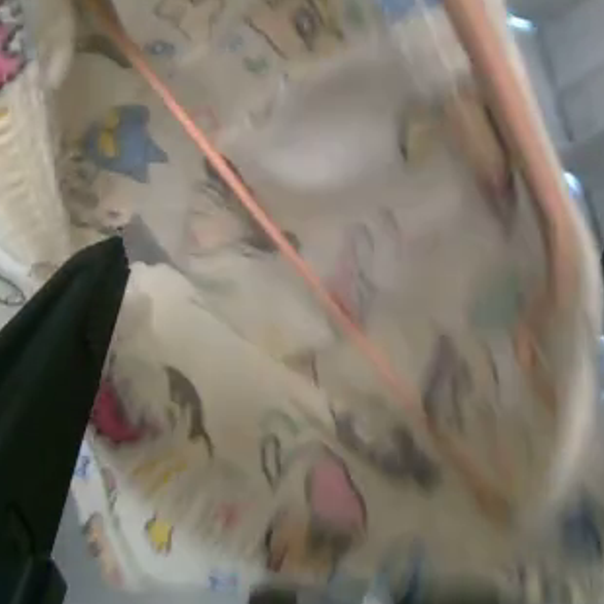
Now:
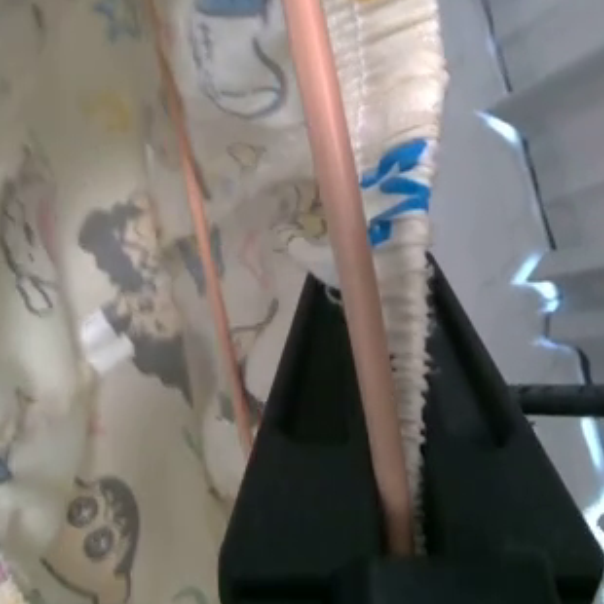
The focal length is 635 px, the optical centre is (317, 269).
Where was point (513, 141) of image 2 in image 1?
[576, 189]
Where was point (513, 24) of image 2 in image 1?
[573, 75]
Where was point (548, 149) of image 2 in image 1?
out of view
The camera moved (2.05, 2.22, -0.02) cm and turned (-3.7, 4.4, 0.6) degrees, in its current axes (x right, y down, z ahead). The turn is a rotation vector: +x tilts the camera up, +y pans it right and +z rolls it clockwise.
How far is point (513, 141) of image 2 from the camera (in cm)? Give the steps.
In image 1: (576, 189)
Lens distortion: small
With the camera's turn undone = (576, 189) rotated by (3.7, -4.4, -0.6) degrees = (522, 147)
Shift in x = 522 − 513 = 9 px, too small to triangulate
Depth by eye ≈ 154.8 cm
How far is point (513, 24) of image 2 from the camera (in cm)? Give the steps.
In image 1: (573, 75)
Lens distortion: small
With the camera's turn undone = (573, 75) rotated by (3.7, -4.4, -0.6) degrees = (521, 33)
Shift in y = 33 − 24 = 9 px, too small to triangulate
Depth by eye ≈ 151.1 cm
